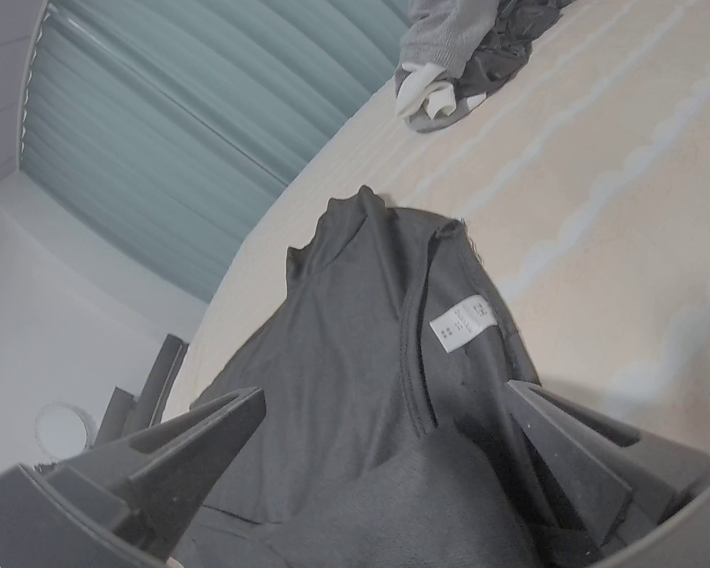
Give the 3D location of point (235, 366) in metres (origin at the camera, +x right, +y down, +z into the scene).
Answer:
(-0.190, 0.131, 0.393)

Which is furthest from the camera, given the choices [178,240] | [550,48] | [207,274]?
[207,274]

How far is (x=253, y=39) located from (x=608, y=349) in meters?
1.787

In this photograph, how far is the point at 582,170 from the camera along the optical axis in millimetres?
113

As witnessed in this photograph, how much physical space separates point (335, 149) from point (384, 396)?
83.6 cm

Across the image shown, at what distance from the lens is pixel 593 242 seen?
0.316ft

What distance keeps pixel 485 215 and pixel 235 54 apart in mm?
1710

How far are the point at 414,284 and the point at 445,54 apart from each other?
24.9 centimetres

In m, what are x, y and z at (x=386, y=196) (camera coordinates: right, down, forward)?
(0.037, -0.103, 0.299)

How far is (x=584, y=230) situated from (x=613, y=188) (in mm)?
31

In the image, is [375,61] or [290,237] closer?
[290,237]

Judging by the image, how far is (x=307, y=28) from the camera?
1017 mm

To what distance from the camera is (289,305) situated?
328 mm

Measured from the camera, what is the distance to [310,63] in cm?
115.0

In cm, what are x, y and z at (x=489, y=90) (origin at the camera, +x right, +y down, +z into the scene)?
(15.1, -21.8, 22.8)

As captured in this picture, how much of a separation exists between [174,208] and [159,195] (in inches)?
6.09

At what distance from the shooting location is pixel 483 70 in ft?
0.694

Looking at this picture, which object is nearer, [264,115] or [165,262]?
[264,115]

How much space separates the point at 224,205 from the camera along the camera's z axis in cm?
174.0

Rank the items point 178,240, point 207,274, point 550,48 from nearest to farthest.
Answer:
1. point 550,48
2. point 178,240
3. point 207,274

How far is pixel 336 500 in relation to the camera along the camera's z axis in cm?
12.0

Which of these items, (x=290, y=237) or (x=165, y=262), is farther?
(x=165, y=262)

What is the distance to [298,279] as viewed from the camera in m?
0.349
